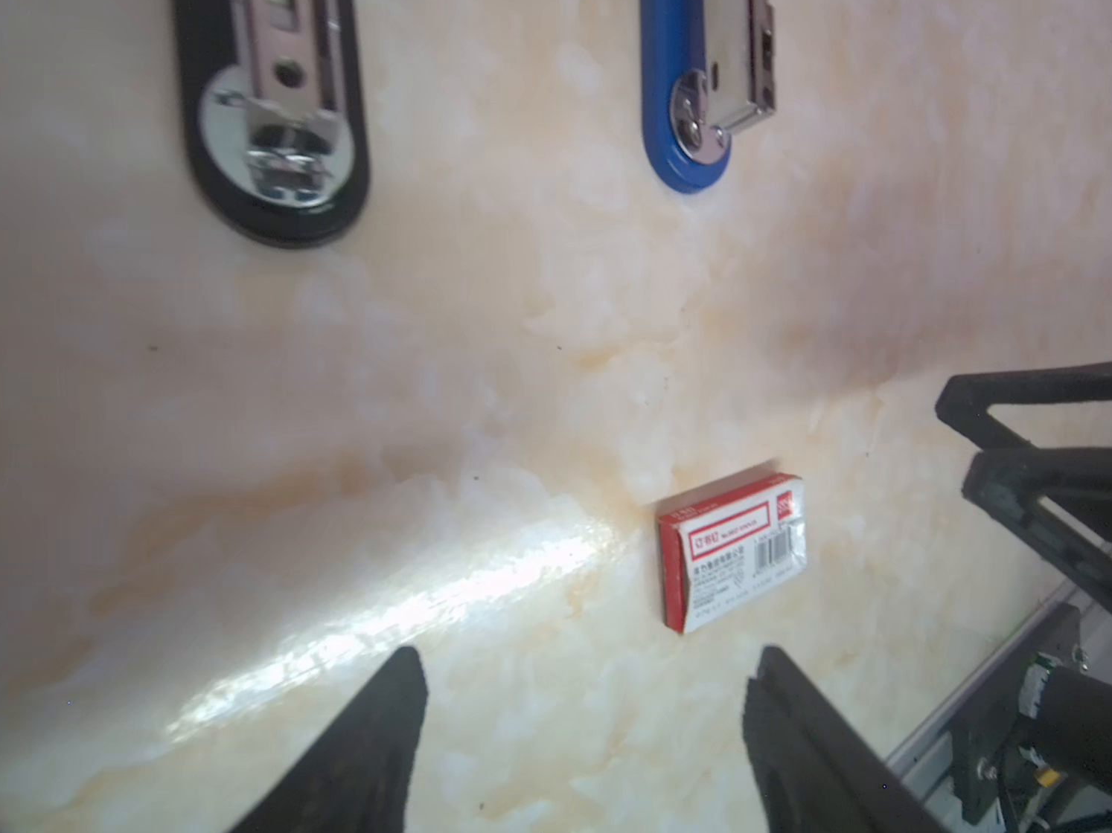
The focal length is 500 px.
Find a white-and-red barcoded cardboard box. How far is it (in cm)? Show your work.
Position in the image: (735, 541)
Opposite edges: (714, 498), (750, 598)
Apparent size = √((750 − 714)² + (598 − 498)²) = 106 px
Actual size ≈ 4.3 cm
Depth = focal length × actual size ÷ apparent size = 500 × 4.3 ÷ 106 = 20.3 cm
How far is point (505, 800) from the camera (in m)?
0.157
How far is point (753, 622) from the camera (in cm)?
21.5
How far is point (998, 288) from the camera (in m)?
0.323
